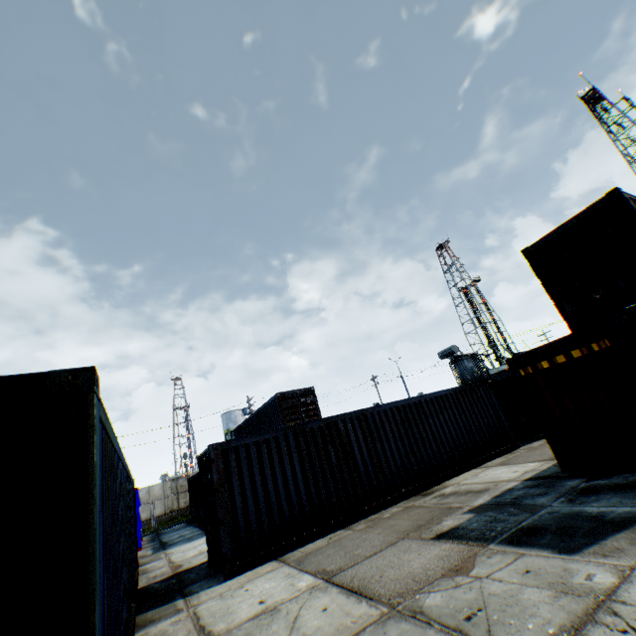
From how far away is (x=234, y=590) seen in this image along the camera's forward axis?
21.4ft

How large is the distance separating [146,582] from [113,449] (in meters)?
8.35

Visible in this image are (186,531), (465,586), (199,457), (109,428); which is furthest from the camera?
(186,531)

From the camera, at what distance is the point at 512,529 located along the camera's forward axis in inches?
216

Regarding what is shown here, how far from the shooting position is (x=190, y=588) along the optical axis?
24.6 ft

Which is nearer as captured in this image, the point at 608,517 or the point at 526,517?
the point at 608,517

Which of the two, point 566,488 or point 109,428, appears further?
point 566,488

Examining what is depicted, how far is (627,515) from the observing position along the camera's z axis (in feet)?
15.6

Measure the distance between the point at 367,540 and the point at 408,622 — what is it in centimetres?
379

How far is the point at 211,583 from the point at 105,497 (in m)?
6.36

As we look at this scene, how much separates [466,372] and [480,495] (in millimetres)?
21566

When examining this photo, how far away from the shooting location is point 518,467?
32.7 feet

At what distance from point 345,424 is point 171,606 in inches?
238

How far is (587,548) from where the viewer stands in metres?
4.20

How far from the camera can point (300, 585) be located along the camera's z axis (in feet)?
18.9

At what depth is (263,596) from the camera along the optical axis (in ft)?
18.9

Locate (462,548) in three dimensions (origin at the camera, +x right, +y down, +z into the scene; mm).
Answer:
(2423, 3855, 5328)

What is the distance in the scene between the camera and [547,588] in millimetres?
3605

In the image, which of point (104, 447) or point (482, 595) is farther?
point (482, 595)

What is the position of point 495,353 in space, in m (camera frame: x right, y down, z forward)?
(34.93, 6.95, 62.62)

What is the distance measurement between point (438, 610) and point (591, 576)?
69.1 inches

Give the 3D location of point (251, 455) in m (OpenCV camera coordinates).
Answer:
(-1.83, 3.80, 8.79)

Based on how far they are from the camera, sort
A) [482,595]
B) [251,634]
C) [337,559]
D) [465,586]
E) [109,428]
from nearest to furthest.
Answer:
[109,428]
[482,595]
[465,586]
[251,634]
[337,559]
